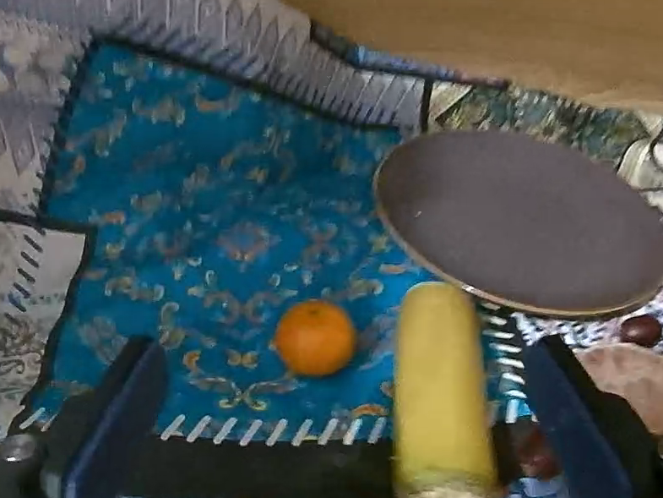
What's the distance to the small orange at (316, 338) from the camera position in cm?
Answer: The small orange at (316, 338) is at a depth of 21cm.
Is the breadth of the small orange at (316, 338) smaller than 1.6cm? True or false?
Answer: false
Next: the small dark fruit at (641, 330) or the dark round plate at (521, 228), which is closer to the camera?
Answer: For the small dark fruit at (641, 330) versus the dark round plate at (521, 228), closer to the camera is the small dark fruit.
Straight-line distance, the small dark fruit at (641, 330) to the small orange at (316, 338) in cm?
Answer: In the real scene, the small dark fruit at (641, 330) and the small orange at (316, 338) are separated by 17cm, point to point.
